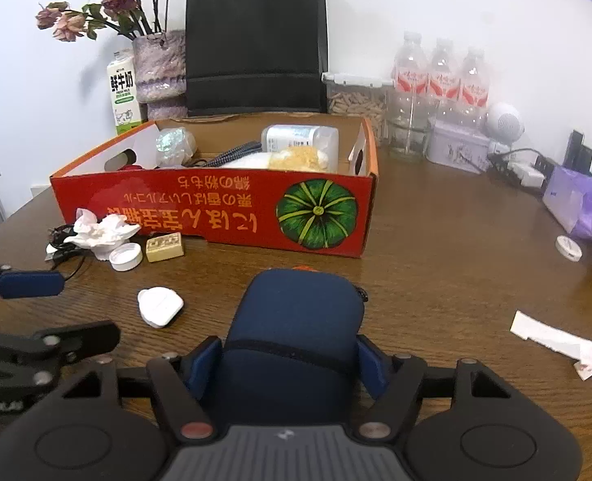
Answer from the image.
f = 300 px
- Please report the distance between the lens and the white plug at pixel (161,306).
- About 0.180 m.
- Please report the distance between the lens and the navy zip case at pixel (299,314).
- About 0.138 m.
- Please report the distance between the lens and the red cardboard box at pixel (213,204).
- About 0.232 m.
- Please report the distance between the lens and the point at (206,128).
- About 0.432 m.
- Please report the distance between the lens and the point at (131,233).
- About 0.231 m.
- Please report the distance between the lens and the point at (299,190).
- About 0.213 m.
